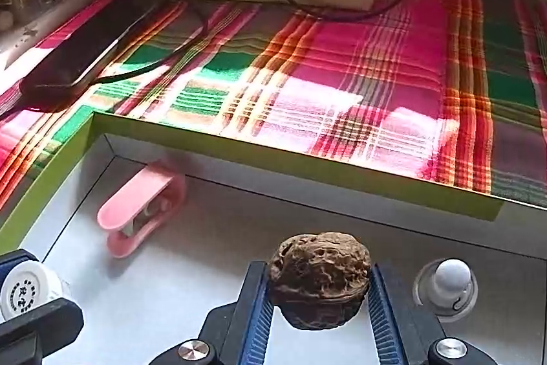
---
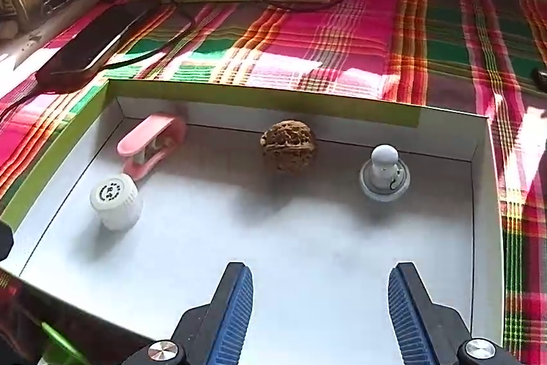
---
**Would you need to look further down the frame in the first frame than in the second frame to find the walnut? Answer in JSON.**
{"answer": "yes"}

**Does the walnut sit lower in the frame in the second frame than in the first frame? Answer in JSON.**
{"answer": "no"}

